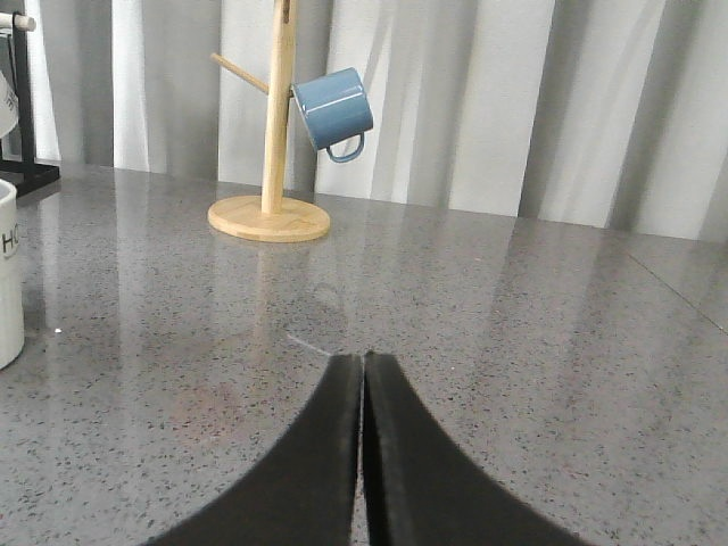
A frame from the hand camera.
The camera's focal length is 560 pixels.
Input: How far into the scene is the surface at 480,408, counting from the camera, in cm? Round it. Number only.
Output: 32
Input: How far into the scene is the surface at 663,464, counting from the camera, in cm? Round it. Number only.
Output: 29
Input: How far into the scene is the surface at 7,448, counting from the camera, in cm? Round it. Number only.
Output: 24
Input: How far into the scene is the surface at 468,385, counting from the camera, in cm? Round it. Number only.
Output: 34
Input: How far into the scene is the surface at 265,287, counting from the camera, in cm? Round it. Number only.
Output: 44
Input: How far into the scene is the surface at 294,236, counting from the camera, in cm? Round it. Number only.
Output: 53
